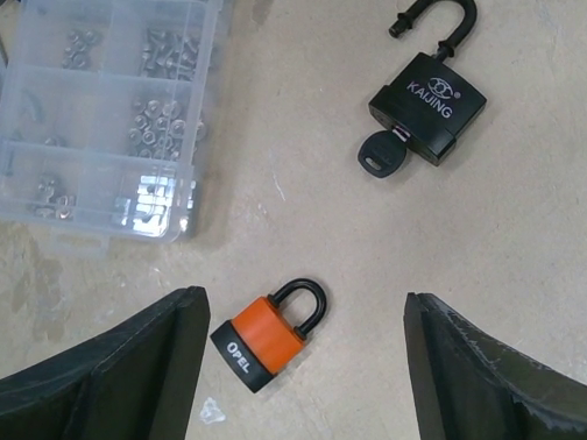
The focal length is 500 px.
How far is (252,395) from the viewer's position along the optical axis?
325mm

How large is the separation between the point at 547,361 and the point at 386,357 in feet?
0.317

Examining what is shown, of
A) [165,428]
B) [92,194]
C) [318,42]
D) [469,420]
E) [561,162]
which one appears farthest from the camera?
[318,42]

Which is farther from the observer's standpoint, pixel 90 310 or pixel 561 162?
pixel 90 310

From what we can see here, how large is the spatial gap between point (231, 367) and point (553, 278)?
20.2 centimetres

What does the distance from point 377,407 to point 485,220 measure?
0.440 ft

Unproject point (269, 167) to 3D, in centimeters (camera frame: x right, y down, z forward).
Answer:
(-1.5, -3.6, 33.8)

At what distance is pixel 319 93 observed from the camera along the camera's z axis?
0.335 metres

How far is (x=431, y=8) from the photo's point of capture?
0.324 meters

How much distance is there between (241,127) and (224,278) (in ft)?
0.338

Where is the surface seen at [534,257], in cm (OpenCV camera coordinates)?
(14.7, 2.3, 29.4)

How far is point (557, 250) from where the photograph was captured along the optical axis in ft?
0.957

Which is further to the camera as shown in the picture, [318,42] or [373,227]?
[318,42]

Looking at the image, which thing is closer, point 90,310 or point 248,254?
point 248,254

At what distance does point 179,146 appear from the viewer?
312 millimetres

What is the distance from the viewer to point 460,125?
0.288 metres

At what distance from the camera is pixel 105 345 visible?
0.099 metres

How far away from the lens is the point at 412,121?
0.952 ft

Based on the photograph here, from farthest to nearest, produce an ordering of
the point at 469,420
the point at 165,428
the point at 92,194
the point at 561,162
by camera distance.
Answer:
the point at 92,194, the point at 561,162, the point at 165,428, the point at 469,420

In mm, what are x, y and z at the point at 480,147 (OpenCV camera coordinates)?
(118, -46, 308)

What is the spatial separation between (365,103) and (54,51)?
0.207 metres

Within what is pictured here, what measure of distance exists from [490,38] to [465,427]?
0.293m

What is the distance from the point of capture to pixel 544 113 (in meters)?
0.301
